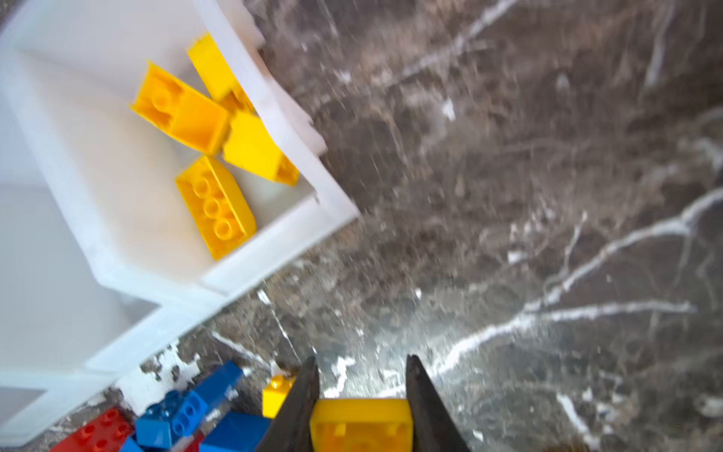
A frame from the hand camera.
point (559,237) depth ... 6.4 inches
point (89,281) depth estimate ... 8.7 inches
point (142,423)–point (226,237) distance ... 6.1 inches
